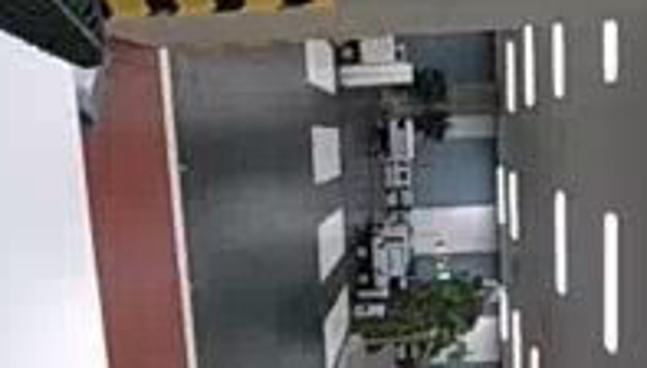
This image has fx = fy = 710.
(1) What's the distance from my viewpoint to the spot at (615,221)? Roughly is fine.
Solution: 614cm.
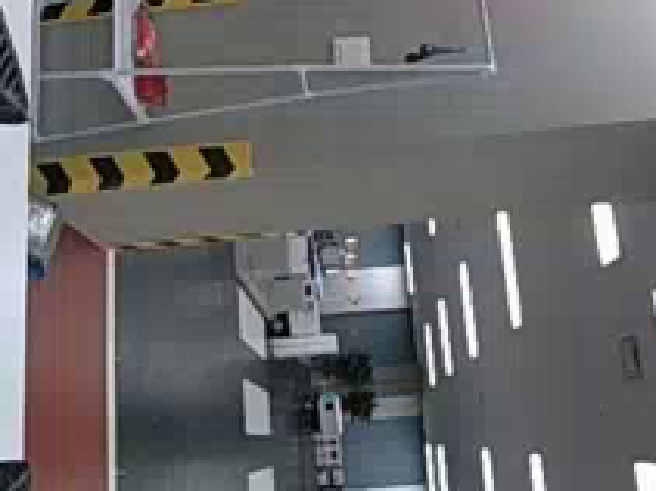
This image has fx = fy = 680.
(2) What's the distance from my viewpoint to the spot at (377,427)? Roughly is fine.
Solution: 1197cm.
